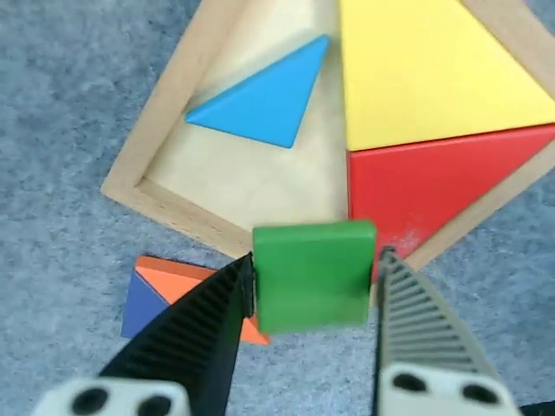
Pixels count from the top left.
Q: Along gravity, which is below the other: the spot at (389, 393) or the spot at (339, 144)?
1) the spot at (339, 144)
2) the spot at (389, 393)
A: 1
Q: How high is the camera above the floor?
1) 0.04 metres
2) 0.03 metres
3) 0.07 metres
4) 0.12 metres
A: 4
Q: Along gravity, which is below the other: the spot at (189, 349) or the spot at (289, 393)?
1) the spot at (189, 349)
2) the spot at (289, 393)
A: 2
